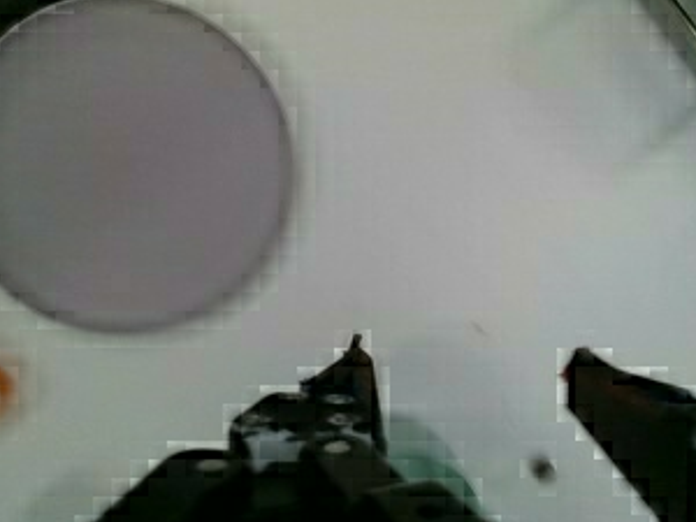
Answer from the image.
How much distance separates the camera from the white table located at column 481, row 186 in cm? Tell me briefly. It's roughly 54.1 cm from the lens.
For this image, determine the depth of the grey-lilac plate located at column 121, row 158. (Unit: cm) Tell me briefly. About 51.9 cm from the camera.
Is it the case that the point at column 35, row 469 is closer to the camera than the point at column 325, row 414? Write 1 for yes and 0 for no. 0
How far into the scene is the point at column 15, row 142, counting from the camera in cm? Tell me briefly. About 51.0 cm.
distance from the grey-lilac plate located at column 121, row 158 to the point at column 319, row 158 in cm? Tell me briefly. About 14.5 cm.
